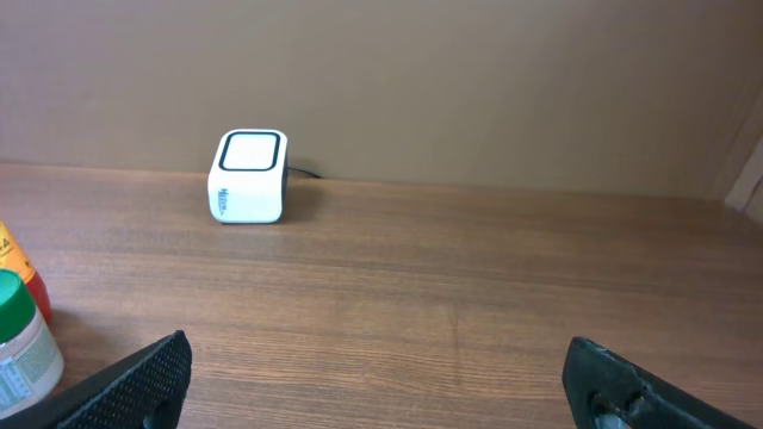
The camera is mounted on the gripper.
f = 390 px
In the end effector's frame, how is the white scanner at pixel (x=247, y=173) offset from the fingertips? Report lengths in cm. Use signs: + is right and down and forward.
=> [-16.5, 8.3, 38.4]
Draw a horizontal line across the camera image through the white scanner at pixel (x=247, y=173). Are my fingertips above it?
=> no
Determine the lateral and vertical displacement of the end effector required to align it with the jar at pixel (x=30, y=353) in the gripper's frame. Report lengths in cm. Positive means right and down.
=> [-21.5, 10.6]
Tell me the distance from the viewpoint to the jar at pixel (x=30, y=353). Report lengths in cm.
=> 23.7
